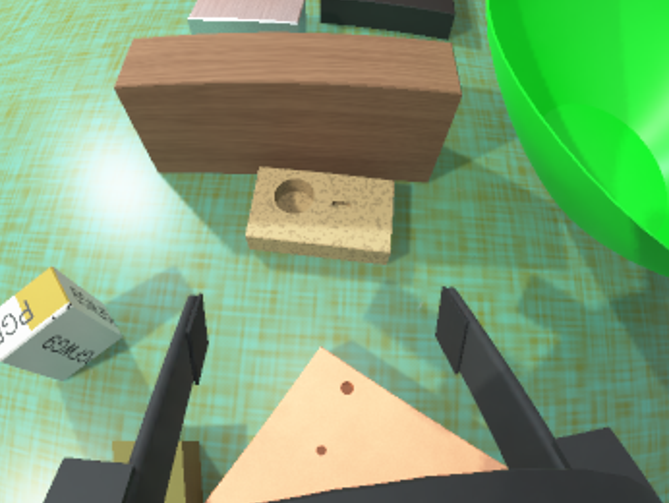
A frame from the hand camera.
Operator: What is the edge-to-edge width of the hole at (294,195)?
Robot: 0.019 metres.
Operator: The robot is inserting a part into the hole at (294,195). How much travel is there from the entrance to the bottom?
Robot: 0.012 metres.
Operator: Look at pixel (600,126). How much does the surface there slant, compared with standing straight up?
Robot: 90°.
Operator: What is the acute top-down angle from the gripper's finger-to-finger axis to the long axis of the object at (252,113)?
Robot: 6°.
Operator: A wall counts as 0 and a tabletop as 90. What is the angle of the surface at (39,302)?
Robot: 90°.
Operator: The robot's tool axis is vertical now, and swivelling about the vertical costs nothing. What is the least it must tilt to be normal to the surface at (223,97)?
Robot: 90°.
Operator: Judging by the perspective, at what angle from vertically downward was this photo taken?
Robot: 23°.
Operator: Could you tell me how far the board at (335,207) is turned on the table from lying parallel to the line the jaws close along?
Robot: 10°.
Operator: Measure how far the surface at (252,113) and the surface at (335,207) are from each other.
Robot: 0.060 metres.
